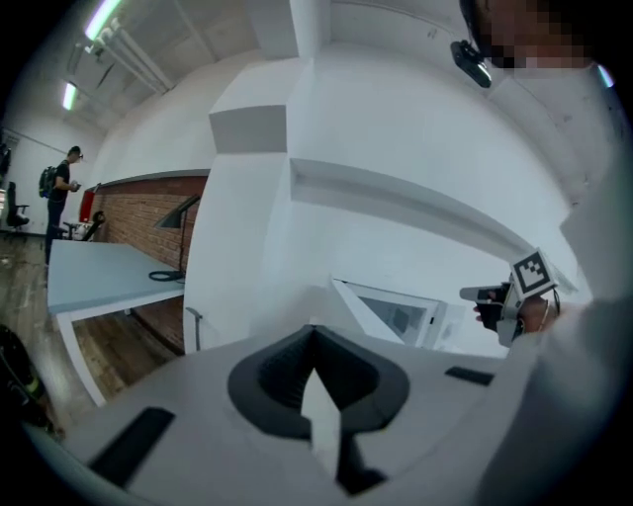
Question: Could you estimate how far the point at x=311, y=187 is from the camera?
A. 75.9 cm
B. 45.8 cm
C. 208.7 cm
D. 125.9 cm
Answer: A. 75.9 cm

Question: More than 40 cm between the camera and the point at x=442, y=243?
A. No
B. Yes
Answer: B. Yes

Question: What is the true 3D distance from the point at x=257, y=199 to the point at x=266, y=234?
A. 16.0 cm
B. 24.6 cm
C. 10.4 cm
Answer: A. 16.0 cm

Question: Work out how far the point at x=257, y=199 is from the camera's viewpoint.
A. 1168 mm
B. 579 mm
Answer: B. 579 mm

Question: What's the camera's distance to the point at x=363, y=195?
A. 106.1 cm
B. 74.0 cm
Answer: B. 74.0 cm

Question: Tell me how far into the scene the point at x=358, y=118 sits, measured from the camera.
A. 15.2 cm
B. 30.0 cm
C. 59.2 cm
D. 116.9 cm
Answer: C. 59.2 cm

